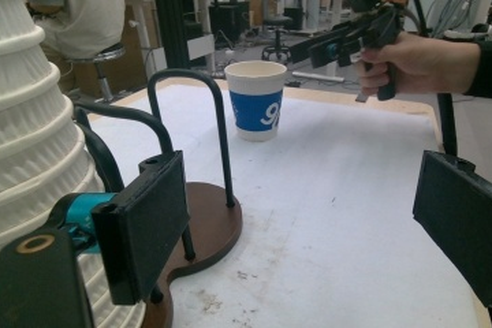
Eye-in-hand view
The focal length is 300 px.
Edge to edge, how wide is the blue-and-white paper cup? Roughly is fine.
~64 mm
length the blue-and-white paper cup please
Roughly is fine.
~111 mm
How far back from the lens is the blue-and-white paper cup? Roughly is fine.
~372 mm
